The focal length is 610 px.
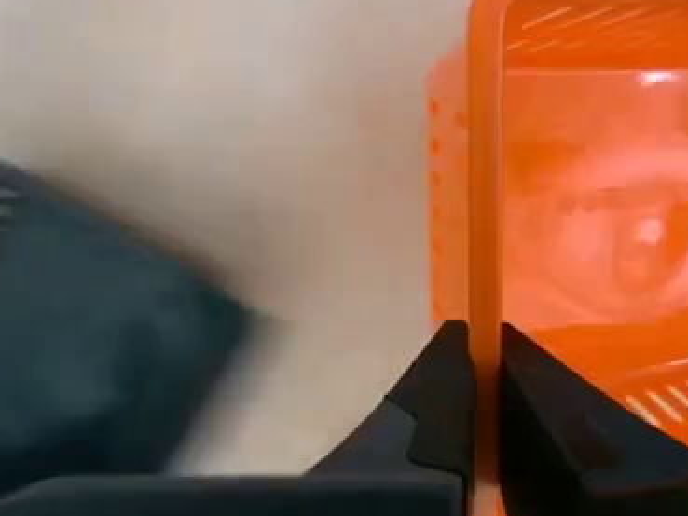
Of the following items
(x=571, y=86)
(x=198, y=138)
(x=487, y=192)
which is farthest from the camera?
(x=198, y=138)

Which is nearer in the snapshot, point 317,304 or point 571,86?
point 571,86

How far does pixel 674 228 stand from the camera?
0.201 m

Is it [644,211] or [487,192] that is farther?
[644,211]

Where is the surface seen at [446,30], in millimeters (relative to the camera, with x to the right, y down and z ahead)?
(36, -80, 208)

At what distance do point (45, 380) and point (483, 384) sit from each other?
200mm

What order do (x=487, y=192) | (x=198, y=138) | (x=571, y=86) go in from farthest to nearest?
(x=198, y=138) > (x=571, y=86) > (x=487, y=192)

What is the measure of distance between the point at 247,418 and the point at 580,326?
0.430 feet

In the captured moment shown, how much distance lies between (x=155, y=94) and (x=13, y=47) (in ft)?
0.151

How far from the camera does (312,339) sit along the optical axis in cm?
23.4

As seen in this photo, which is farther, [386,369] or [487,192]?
[386,369]

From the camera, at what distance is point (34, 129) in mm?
216

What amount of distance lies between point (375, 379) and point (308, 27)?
0.434 ft

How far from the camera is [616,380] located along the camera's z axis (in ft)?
0.668

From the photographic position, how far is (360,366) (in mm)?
237

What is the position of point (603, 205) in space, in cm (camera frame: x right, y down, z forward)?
(9.0, -1.8, 19.9)

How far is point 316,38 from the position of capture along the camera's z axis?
0.209 metres

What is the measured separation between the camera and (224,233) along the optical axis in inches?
8.83

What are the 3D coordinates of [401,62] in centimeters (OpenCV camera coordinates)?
(2.1, -6.9, 21.0)

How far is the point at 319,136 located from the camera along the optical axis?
0.216 m

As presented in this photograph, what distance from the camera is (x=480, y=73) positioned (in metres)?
0.076

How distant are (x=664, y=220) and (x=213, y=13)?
0.561 ft
